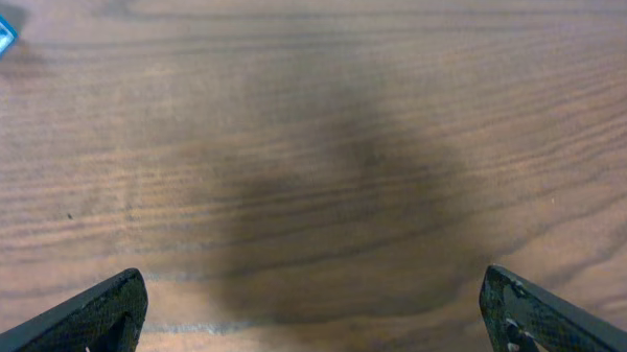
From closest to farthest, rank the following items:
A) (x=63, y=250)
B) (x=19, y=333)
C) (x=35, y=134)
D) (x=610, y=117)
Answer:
1. (x=19, y=333)
2. (x=63, y=250)
3. (x=35, y=134)
4. (x=610, y=117)

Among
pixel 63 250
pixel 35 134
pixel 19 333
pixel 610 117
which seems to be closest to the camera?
pixel 19 333

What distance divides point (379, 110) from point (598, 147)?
0.14 metres

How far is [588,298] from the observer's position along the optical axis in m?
0.18

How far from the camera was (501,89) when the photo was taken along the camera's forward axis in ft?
0.76

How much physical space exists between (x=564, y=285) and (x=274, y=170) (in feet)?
0.56

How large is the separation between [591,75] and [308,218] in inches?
8.98

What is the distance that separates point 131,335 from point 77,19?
0.789 feet

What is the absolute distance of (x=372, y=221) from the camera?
0.19 m

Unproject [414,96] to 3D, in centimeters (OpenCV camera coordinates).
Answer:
(6.7, -5.3, 22.6)

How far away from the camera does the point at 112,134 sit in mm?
201

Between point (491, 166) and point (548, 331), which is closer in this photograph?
point (548, 331)

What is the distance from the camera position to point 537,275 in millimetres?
186

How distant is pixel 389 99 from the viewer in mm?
224

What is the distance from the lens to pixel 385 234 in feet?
0.62

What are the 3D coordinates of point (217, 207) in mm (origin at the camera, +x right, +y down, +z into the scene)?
(-54, 18, 189)

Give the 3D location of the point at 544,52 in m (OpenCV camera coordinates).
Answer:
(0.169, -0.090, 0.248)

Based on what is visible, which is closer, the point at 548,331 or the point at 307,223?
the point at 548,331

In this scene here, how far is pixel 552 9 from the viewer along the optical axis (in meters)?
0.27

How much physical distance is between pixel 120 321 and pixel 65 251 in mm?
123

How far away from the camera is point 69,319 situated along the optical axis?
0.07 metres

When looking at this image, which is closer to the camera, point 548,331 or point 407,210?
point 548,331

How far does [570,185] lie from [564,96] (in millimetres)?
68
